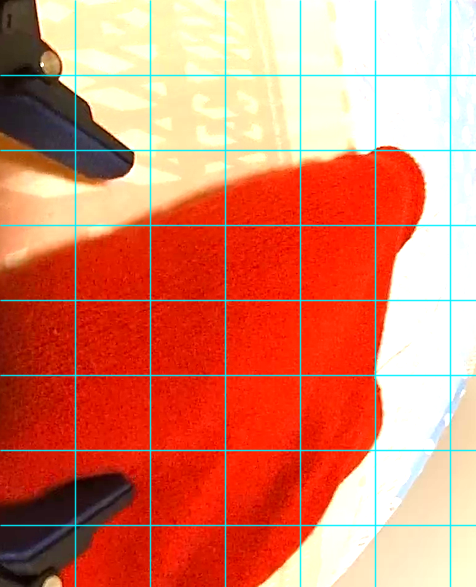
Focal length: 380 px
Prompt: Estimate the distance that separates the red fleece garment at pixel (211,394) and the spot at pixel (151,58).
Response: Approximately 123mm.

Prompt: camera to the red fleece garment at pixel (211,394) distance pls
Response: Approximately 119mm.

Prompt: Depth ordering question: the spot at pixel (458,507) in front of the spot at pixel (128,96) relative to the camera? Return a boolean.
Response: False

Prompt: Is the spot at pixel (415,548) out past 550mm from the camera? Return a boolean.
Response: True

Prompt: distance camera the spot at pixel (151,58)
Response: Approximately 119mm.

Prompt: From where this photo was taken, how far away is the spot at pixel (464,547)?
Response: Approximately 968mm.

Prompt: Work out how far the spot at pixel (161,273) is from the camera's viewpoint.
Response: Approximately 111mm.

